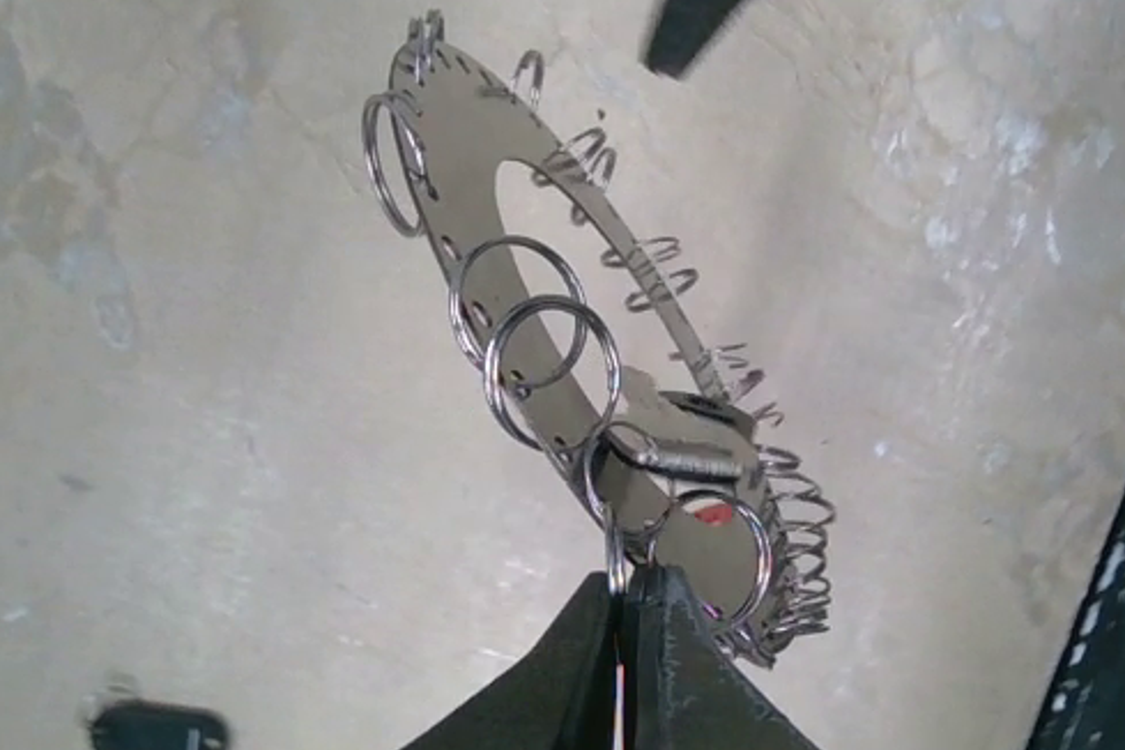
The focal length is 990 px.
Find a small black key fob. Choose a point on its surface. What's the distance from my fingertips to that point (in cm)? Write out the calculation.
Where the fingertips would meet: at (638, 578), depth ≈ 14.8 cm
Small black key fob: at (150, 735), depth ≈ 35.8 cm
Ahead = object depth - fingertip depth = 35.8 - 14.8 = 21.0 cm
Right of the fingertips ≈ -19.0 cm
Down from the fingertips ≈ 9.2 cm
Distance = sqrt(ahead^2 + right^2 + down^2) = sqrt(21.0^2 + (-19.0)^2 + 9.2^2) = 29.8 cm
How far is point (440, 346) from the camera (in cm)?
35.4
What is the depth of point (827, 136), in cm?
35.5
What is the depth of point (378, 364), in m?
0.353
